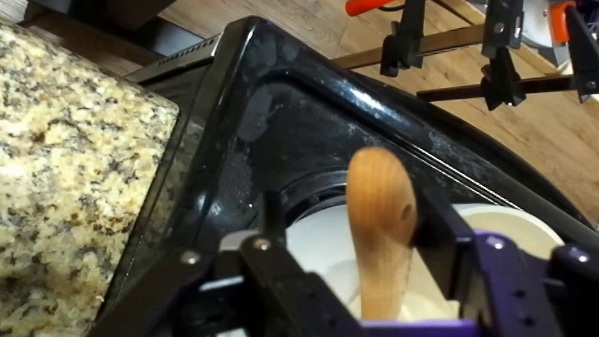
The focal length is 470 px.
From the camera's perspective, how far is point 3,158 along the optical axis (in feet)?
0.873

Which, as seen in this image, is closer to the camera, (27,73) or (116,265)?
(27,73)

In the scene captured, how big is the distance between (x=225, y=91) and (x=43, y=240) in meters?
0.145

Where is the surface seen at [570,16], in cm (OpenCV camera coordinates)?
(26.5, -15.0, 48.4)

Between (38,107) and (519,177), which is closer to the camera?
(38,107)

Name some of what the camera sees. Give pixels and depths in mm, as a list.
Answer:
- stick (383,220): 162 mm

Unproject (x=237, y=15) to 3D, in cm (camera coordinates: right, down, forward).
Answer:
(-16.7, -40.9, 125.2)

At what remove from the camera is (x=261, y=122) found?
30.2cm

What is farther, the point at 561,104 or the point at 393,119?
the point at 561,104

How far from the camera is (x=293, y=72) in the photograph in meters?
0.304

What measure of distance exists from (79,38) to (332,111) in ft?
2.923

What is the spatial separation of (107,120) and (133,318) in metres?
0.233

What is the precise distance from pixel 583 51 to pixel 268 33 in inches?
14.37

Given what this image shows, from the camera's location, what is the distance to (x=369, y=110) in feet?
1.127

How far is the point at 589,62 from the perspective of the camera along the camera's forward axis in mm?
495

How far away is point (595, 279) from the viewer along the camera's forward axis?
114mm

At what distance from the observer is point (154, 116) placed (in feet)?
1.030

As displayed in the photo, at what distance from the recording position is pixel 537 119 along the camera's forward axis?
2.012 meters
